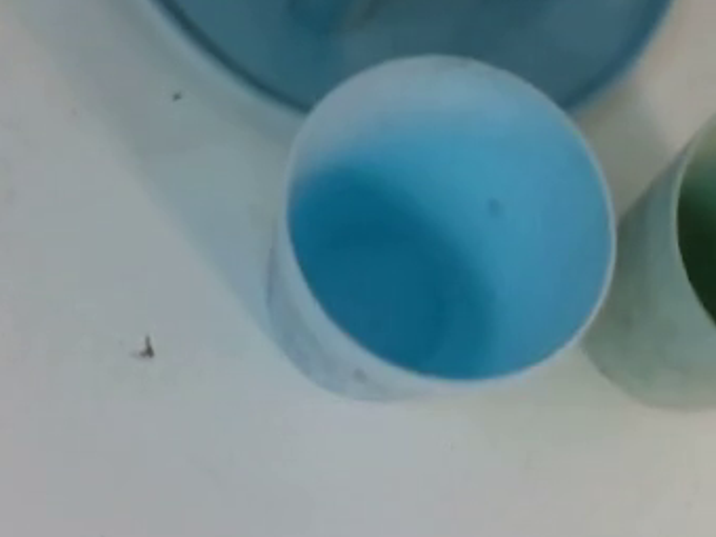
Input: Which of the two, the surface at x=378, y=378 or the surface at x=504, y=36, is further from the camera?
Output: surface at x=504, y=36
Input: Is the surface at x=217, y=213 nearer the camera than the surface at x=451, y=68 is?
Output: no
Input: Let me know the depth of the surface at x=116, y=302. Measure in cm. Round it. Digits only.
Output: 35
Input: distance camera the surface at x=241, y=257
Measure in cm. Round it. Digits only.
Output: 36
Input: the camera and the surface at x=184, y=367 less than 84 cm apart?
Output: yes
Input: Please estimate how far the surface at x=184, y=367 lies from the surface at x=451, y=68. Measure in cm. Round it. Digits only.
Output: 11
